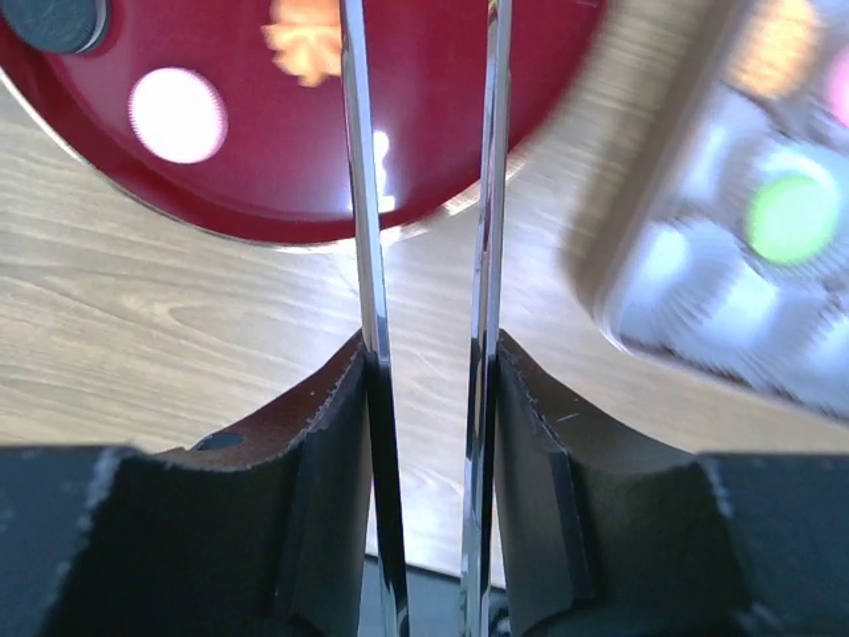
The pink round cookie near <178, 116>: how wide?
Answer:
~50 millimetres.
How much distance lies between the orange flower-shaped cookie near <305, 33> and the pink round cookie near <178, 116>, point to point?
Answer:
~79 millimetres.
